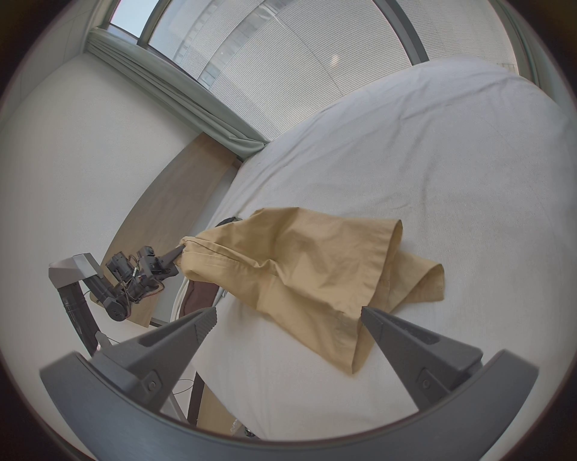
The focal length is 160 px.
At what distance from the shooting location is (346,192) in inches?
12.98

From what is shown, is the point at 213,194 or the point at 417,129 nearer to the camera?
the point at 417,129

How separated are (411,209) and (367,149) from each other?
226mm

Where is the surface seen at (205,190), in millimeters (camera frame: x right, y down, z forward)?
(-628, -304, 1071)

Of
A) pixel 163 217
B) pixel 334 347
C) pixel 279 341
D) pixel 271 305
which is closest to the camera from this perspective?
pixel 334 347

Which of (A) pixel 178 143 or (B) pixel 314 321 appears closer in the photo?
(B) pixel 314 321

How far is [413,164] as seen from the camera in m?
0.240

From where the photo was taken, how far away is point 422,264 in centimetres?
15.1

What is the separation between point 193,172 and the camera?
102.1 centimetres

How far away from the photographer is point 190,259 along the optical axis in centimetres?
29.0

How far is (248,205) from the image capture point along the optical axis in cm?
66.7

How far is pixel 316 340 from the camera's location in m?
0.207

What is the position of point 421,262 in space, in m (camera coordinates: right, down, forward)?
(0.165, 0.039, 0.154)

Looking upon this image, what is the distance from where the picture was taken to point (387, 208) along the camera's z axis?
0.794 ft

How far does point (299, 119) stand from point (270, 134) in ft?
0.983

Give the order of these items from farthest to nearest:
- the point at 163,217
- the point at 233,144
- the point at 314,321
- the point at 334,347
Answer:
the point at 233,144, the point at 163,217, the point at 314,321, the point at 334,347

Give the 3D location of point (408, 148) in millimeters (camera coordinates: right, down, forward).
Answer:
(266, -181, 265)

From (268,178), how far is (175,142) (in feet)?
3.297

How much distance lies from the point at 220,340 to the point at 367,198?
0.502 metres

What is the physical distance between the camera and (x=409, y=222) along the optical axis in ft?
0.669

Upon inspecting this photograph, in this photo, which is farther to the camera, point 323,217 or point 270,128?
point 270,128

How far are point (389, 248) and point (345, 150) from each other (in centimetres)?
35.4

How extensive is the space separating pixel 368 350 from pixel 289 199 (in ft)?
1.367
